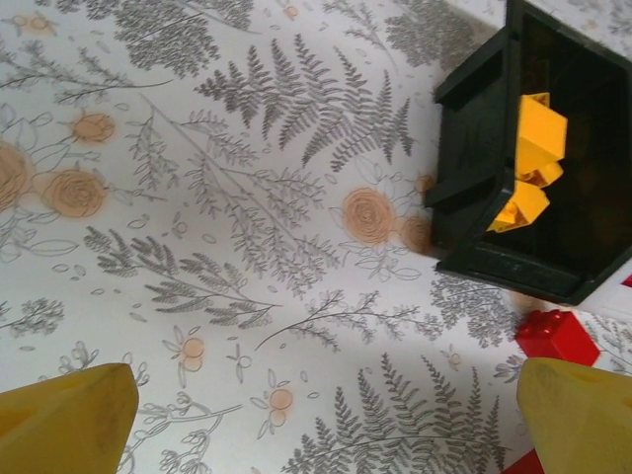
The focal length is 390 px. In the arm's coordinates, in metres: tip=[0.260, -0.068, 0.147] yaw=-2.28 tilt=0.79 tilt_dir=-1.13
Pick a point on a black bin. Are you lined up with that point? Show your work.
Black bin: pixel (571, 222)
Where the gripper would land if it went straight down: (234, 355)
Gap right in the picture ≈ 0.240 m
Gap up in the picture ≈ 0.089 m
Picture right, in the arm's axes = (cos(yaw), sin(yaw)) = (cos(-2.28), sin(-2.28)) = (-0.651, -0.759)
Picture up, in the arm's axes = (-sin(yaw), cos(yaw)) = (0.759, -0.651)
Move = gap right · picture right + gap up · picture up = 0.240 · (-0.651, -0.759) + 0.089 · (0.759, -0.651) = (-0.089, -0.240) m
New position = tip + move = (0.260, -0.068) + (-0.089, -0.240) = (0.171, -0.308) m
Distance to move = √((-0.089)² + (-0.240)²) = 0.256 m
Lined up (within 0.02 m)? 0.256 ≥ 0.02, so no
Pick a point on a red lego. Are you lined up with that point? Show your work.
Red lego: pixel (556, 336)
Where the gripper would land if it went straight down: (234, 355)
Gap right in the picture ≈ 0.214 m
Gap up in the picture ≈ 0.007 m
Picture right, in the arm's axes = (cos(yaw), sin(yaw)) = (cos(-2.28), sin(-2.28)) = (-0.651, -0.759)
Picture up, in the arm's axes = (-sin(yaw), cos(yaw)) = (0.759, -0.651)
Move = gap right · picture right + gap up · picture up = 0.214 · (-0.651, -0.759) + 0.007 · (0.759, -0.651) = (-0.134, -0.167) m
New position = tip + move = (0.260, -0.068) + (-0.134, -0.167) = (0.126, -0.235) m
Distance to move = √((-0.134)² + (-0.167)²) = 0.214 m
Lined up (within 0.02 m)? 0.214 ≥ 0.02, so no
